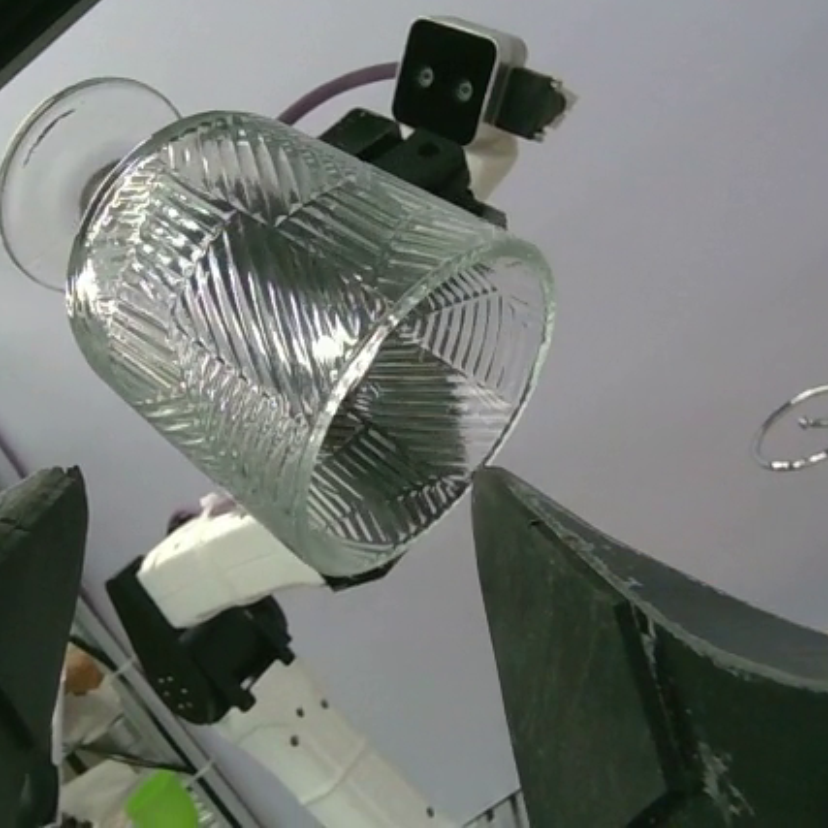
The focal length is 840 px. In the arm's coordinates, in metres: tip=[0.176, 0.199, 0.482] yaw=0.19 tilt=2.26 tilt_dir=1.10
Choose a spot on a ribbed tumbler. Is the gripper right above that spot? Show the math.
Ribbed tumbler: pixel (309, 313)
Where the gripper would land: (272, 483)
Offset right in the image ≈ 0.022 m
Offset up in the image ≈ -0.010 m (as if seen from straight overhead; perspective puts the point's pixel above the landing spot)
Image right, in the arm's axes = (cos(yaw), sin(yaw)) = (cos(0.19), sin(0.19)) = (0.982, 0.189)
Image up, in the arm's axes = (-sin(yaw), cos(yaw)) = (-0.189, 0.982)
Move = offset right * image right + offset up * image up = 0.022 * (0.982, 0.189) + (-0.010) * (-0.189, 0.982) = (0.023, -0.006) m
Goal = tip + move = (0.176, 0.199) + (0.023, -0.006) = (0.199, 0.193) m
Length of the move = sqrt(0.023^2 + (-0.006)^2) = 0.024 m
Lined up (within 0.02 m)? 0.024 >= 0.02, so no
